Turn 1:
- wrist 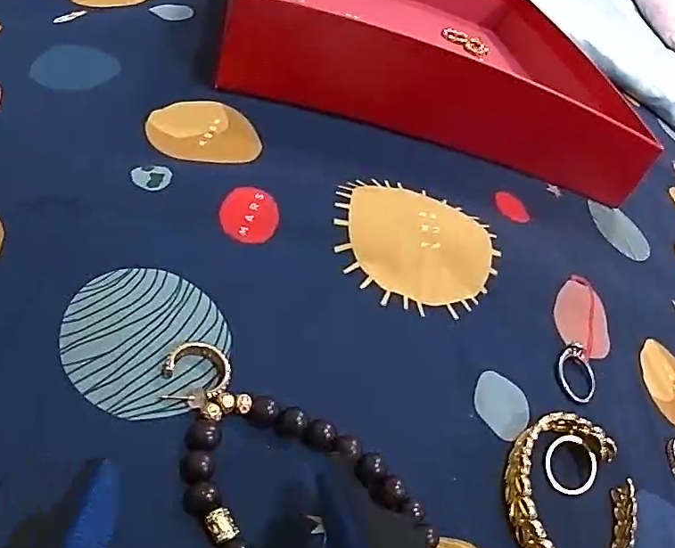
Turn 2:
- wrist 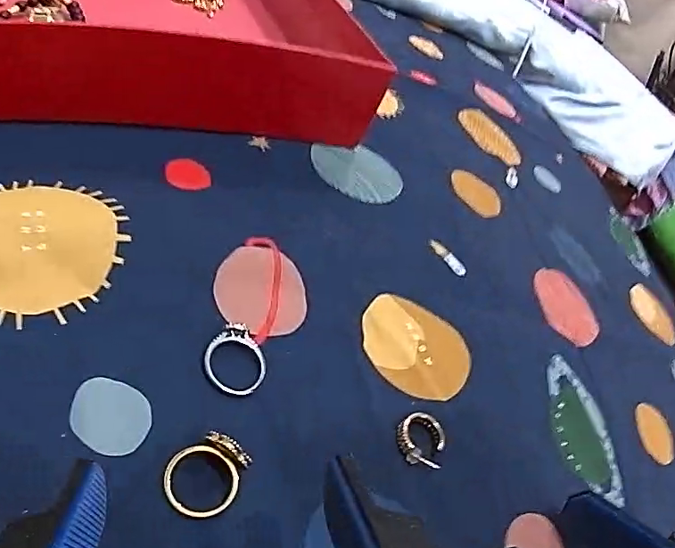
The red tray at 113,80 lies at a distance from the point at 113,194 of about 0.051 meters.
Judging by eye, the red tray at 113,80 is 0.203 meters from the camera.
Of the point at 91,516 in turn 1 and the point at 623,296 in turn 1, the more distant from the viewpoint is the point at 623,296 in turn 1.
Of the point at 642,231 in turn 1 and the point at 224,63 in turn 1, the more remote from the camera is the point at 642,231 in turn 1.
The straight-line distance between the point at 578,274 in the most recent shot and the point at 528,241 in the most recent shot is 0.040 meters.
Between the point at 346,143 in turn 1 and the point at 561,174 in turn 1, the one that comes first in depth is the point at 346,143 in turn 1.
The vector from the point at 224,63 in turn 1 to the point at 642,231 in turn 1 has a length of 0.260 meters.
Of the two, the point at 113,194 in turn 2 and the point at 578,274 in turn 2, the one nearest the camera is the point at 113,194 in turn 2.
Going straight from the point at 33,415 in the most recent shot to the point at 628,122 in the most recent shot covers 0.790 meters.
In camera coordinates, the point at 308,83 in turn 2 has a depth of 0.238 meters.
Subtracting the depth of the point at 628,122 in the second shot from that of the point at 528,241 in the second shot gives -0.379 meters.
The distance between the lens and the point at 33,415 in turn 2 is 0.130 meters.
